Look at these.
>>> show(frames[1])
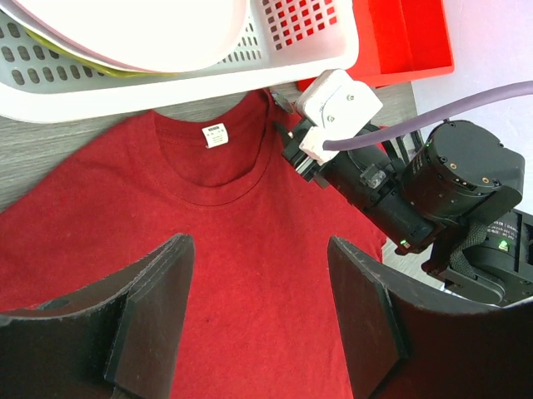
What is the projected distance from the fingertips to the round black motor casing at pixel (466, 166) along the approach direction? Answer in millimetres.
72
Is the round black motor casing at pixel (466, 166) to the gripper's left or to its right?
right
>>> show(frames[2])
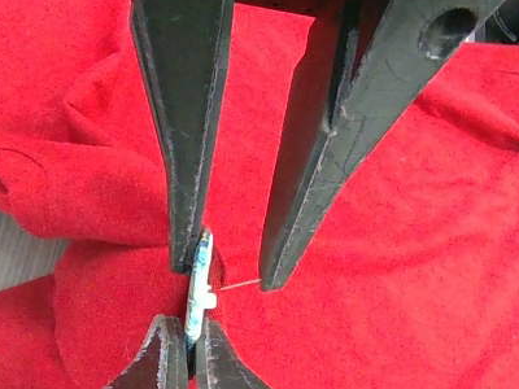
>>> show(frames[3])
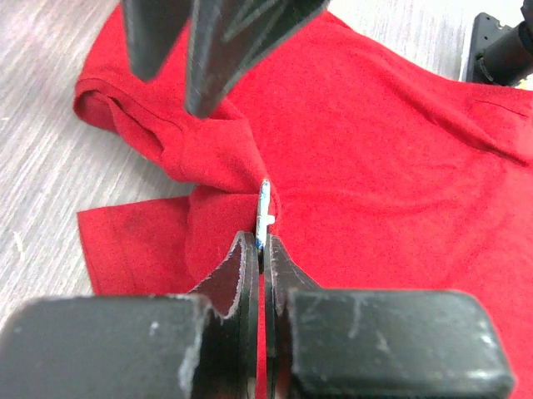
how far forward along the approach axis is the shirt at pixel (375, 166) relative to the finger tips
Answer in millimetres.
179
